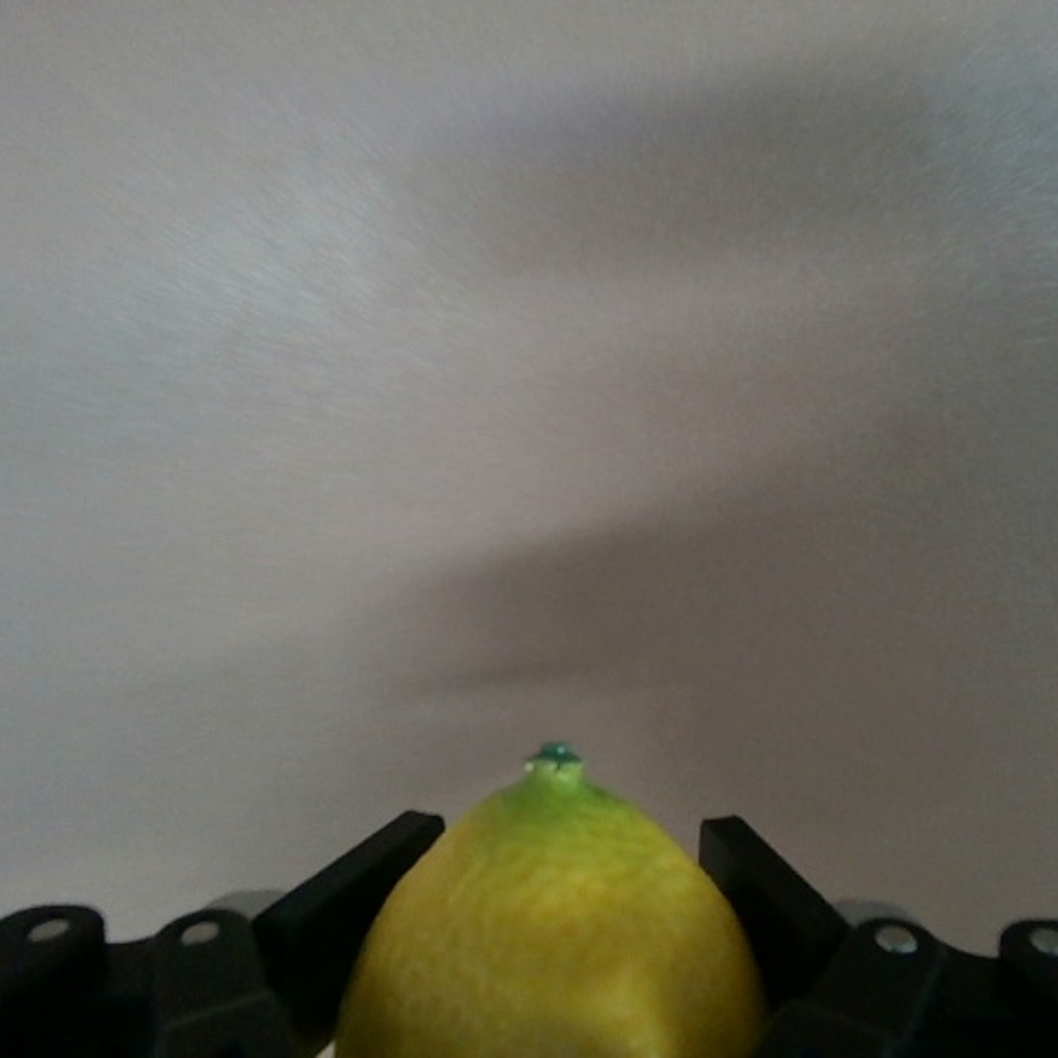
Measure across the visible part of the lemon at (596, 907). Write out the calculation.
Physical size ≈ 4.7 cm
Edge pixels: (384, 907), (730, 907)
Size in the image = 730 − 384 = 346 px
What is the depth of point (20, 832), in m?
0.217
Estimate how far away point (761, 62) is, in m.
0.168
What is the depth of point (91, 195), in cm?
17.0
